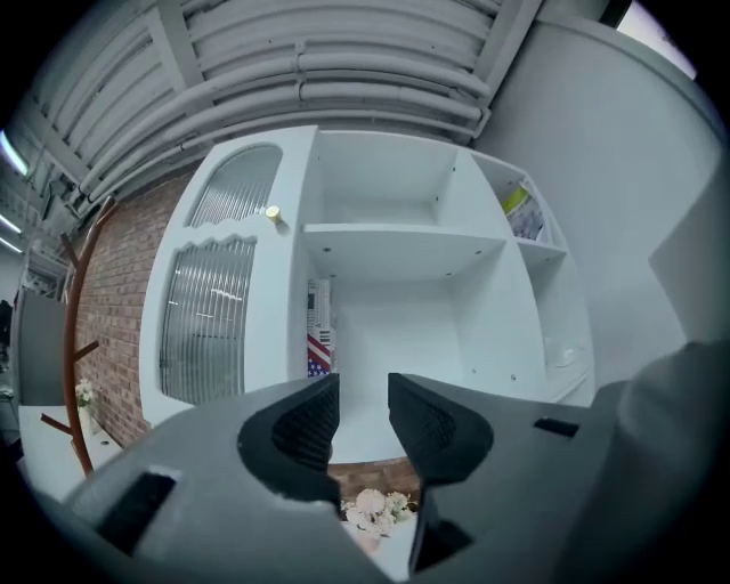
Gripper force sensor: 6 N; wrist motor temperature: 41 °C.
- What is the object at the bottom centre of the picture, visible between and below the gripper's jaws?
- It is a bunch of pale flowers.
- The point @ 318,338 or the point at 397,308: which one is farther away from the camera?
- The point at 397,308.
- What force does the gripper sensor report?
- The gripper force sensor reports 6 N.
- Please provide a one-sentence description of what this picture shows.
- A wide-angle view from behind a gripper shows a white cabinet with an open ribbed-glass door and mostly empty shelves, standing in a room with a brick wall and exposed ceiling pipes.
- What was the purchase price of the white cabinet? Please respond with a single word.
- Unknown
